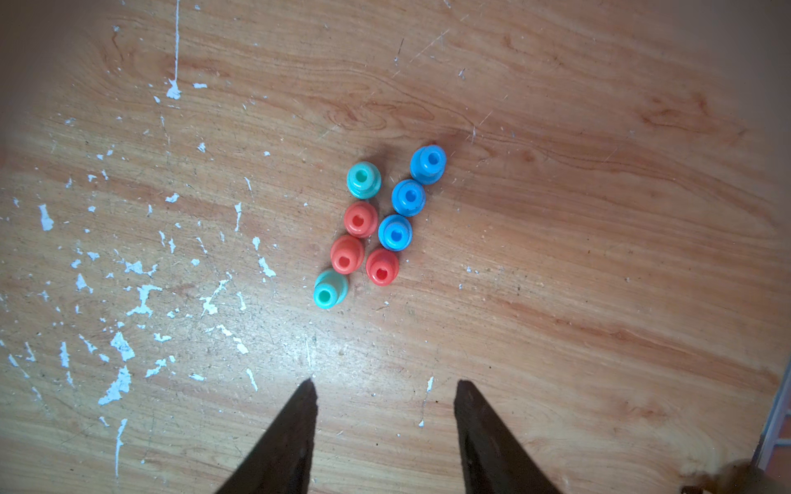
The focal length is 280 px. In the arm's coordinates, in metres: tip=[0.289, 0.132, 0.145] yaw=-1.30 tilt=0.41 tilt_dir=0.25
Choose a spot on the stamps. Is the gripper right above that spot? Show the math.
Stamps: pixel (360, 220)
Where the gripper would land: (388, 298)
Error right in the picture ≈ -0.019 m
Error up in the picture ≈ 0.059 m
Picture right, in the arm's axes = (cos(yaw), sin(yaw)) = (cos(-1.30), sin(-1.30)) = (0.267, -0.964)
Picture up, in the arm's axes = (-sin(yaw), cos(yaw)) = (0.964, 0.267)
Move = error right × picture right + error up × picture up = -0.019 × (0.267, -0.964) + 0.059 × (0.964, 0.267) = (0.052, 0.034) m
Goal = tip + move = (0.289, 0.132) + (0.052, 0.034) = (0.341, 0.166) m
Length of the move = √(0.052² + 0.034²) = 0.062 m
Lined up (within 0.02 m)? 0.062 ≥ 0.02, so no
